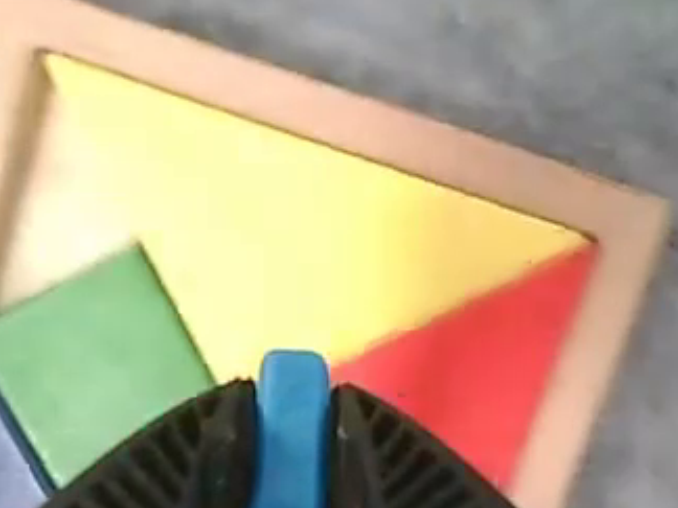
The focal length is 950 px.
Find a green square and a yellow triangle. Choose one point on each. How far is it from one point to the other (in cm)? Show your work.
Green square: at (91, 358), depth ≈ 17.5 cm
Yellow triangle: at (285, 241), depth ≈ 17.0 cm
Offset in the image plane ≈ 4.2 cm
Depth offset = 17.5 - 17.0 = 0.5 cm
Straight-line distance = √(offset in the image plane² + depth offset²) = √(4.2² + 0.5²) = 4.2 cm
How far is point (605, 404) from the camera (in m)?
0.178
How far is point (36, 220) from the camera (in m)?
0.180
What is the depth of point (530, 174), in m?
0.164
